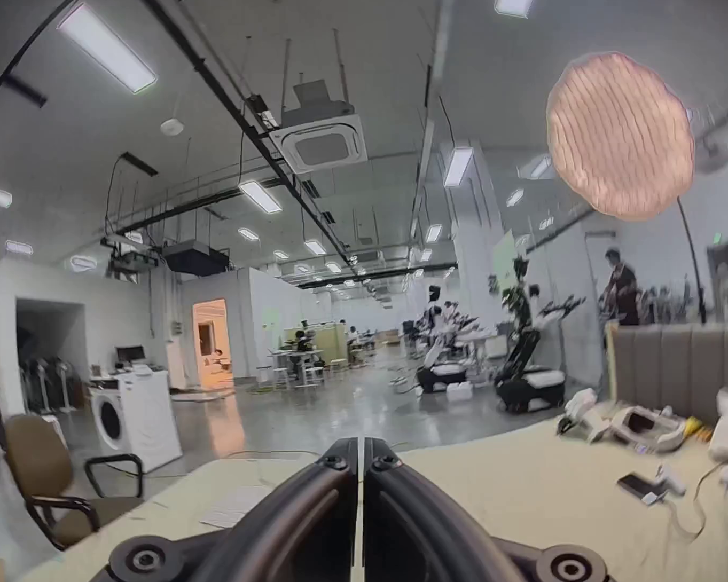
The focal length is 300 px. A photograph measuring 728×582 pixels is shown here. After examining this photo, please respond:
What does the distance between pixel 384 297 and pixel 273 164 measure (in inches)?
181.23

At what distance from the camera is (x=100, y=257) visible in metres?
5.436

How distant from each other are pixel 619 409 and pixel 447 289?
702.1cm

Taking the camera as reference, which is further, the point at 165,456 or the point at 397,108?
the point at 397,108

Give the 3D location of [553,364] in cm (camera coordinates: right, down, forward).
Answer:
(260.2, 96.4, 354.1)

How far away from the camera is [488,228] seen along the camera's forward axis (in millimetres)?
6240

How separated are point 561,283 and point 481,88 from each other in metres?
3.926

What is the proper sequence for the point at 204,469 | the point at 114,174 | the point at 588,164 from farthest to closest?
the point at 114,174 → the point at 588,164 → the point at 204,469

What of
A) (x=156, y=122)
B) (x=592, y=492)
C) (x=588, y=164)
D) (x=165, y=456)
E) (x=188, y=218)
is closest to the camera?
(x=592, y=492)

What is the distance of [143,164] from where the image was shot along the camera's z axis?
505.9 centimetres

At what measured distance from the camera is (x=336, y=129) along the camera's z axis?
3147 millimetres

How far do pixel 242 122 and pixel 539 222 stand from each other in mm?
7861

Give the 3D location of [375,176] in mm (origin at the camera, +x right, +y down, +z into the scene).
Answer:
(300, -2973, 7510)

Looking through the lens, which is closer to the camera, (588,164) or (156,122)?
(588,164)

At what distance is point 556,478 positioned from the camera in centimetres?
64.4

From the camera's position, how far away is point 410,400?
3880 mm

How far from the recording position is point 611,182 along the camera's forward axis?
114.4 centimetres

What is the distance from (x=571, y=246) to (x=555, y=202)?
639.2 centimetres

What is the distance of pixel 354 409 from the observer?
12.748ft

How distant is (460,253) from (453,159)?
8.086 ft

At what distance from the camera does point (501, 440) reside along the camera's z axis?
3.372 ft

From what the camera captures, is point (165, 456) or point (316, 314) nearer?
point (165, 456)

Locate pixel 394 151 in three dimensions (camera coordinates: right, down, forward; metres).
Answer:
(0.714, -3.264, 6.619)
